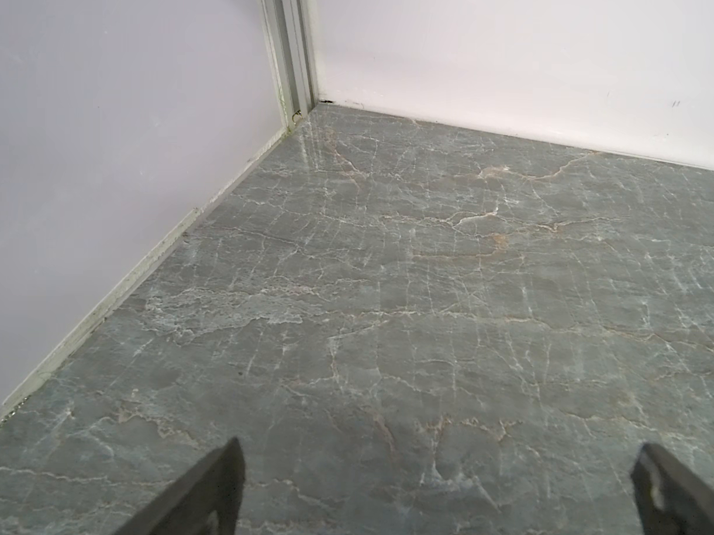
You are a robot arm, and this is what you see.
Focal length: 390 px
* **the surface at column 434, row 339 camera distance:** 23.3 cm
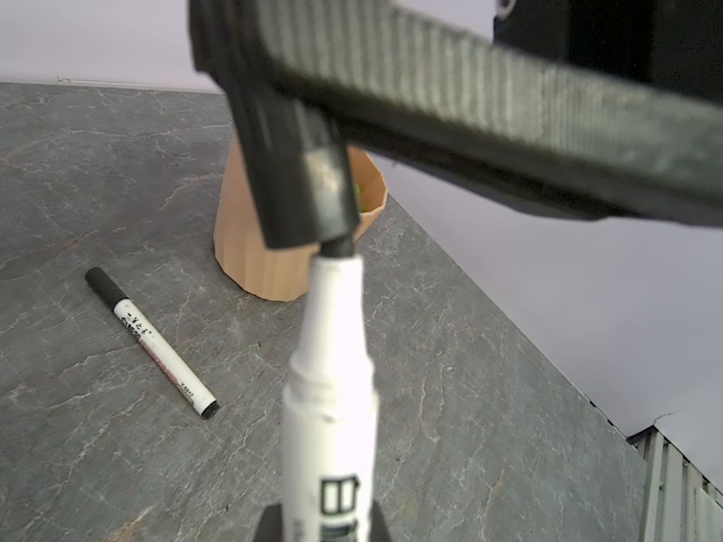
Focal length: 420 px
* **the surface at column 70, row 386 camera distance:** 24.5 cm
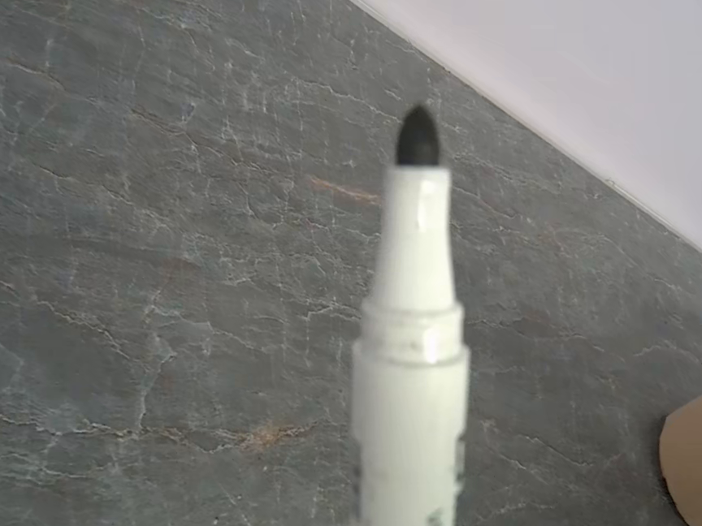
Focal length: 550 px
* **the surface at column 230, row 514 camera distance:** 26.0 cm
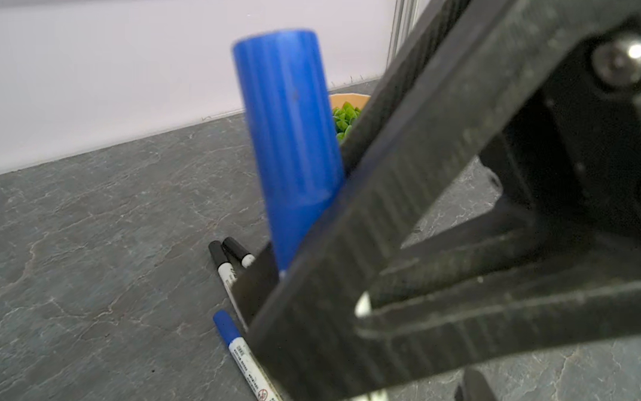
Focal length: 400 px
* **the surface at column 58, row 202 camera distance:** 51.5 cm
